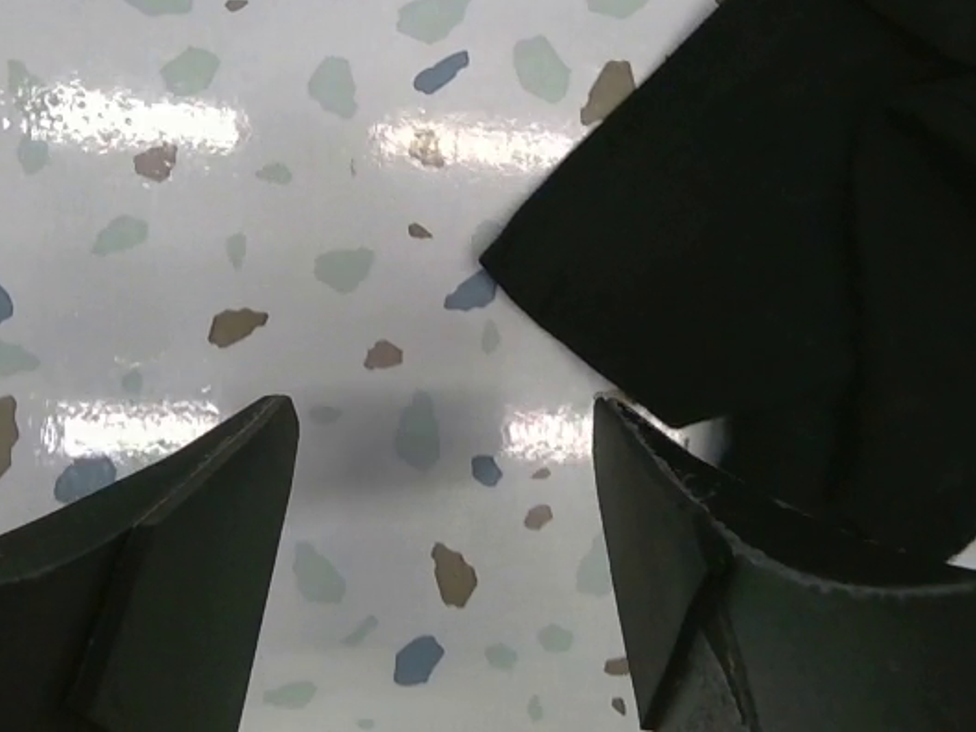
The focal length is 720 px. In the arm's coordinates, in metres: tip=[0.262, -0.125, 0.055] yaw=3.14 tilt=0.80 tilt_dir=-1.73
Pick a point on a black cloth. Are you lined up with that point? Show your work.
Black cloth: pixel (799, 243)
Where the gripper would land if lowered vertically: (422, 377)
Error right in the image ≈ 0.102 m
Error up in the image ≈ 0.036 m
Image right, in the arm's axes = (cos(yaw), sin(yaw)) = (cos(3.14), sin(3.14)) = (-1.000, 0.002)
Image up, in the arm's axes = (-sin(yaw), cos(yaw)) = (-0.002, -1.000)
Move = error right × image right + error up × image up = 0.102 × (-1.000, 0.002) + 0.036 × (-0.002, -1.000) = (-0.102, -0.036) m
Target = tip + move = (0.262, -0.125) + (-0.102, -0.036) = (0.160, -0.161) m
Length of the move = √((-0.102)² + (-0.036)²) = 0.108 m
Lined up (within 0.02 m)? 0.108 ≥ 0.02, so no
